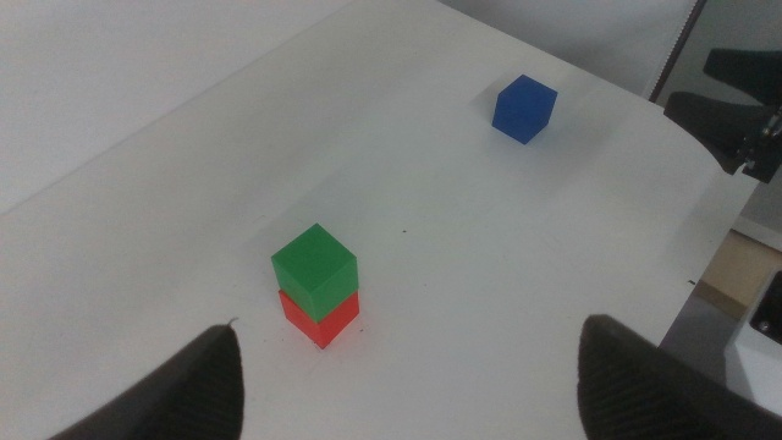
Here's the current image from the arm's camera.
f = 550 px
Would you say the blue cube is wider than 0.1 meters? no
